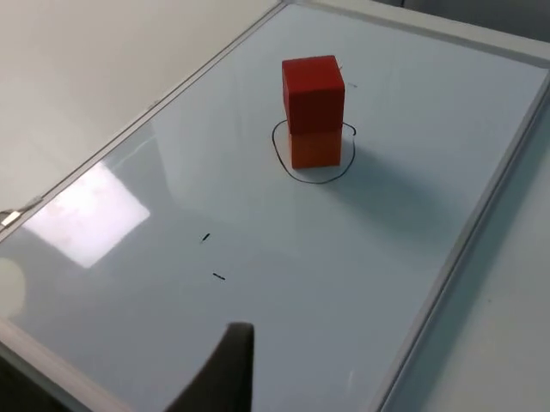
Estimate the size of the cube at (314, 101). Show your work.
Actual size ≈ 6.8 cm
Edge pixels: (311, 58), (317, 132)
Size in the image = √((317 − 311)² + (132 − 58)²) = 74 px
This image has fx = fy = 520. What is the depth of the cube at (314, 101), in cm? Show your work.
Distance = focal length × actual size / size in the image = 520 × 6.8 / 74 = 47.8 cm
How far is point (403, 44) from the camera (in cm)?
67.4
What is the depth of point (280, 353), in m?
0.41
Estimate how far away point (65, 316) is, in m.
0.44
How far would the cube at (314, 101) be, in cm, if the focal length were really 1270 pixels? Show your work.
Distance = focal length × actual size / size in the image = 1270 × 6.8 / 74 = 116.7 cm
